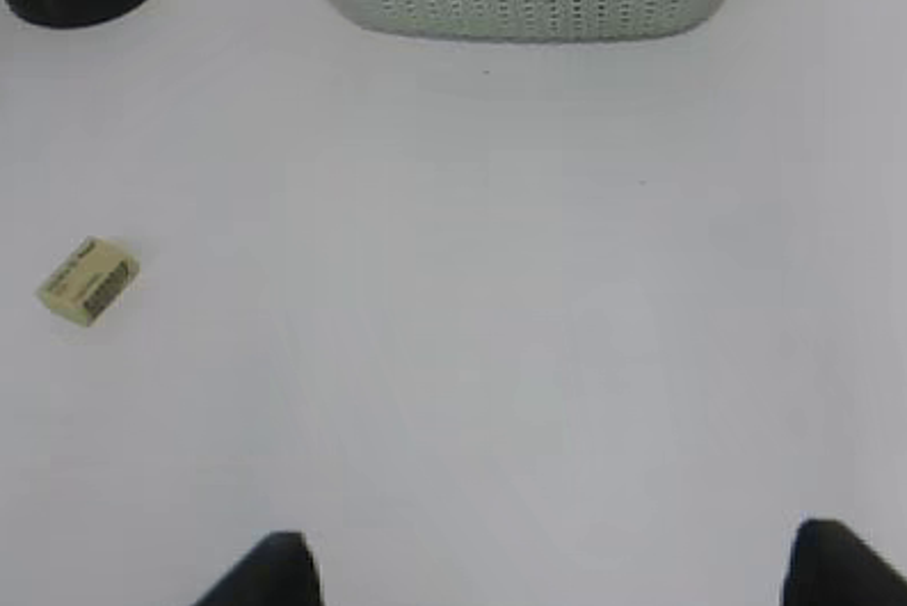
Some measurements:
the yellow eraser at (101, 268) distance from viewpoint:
43cm.
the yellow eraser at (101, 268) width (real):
2cm.
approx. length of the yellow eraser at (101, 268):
3cm.
